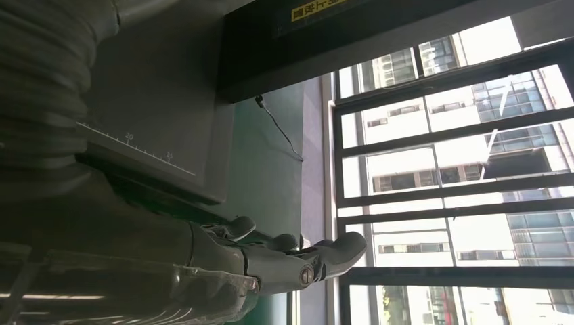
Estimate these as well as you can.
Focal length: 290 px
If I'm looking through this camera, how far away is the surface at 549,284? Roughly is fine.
190 cm
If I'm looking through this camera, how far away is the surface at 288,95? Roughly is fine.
64 cm
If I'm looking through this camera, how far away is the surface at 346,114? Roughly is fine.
273 cm
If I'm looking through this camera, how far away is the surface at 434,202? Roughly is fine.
240 cm
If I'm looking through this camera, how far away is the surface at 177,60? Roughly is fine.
32 cm
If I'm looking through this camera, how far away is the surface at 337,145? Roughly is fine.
256 cm
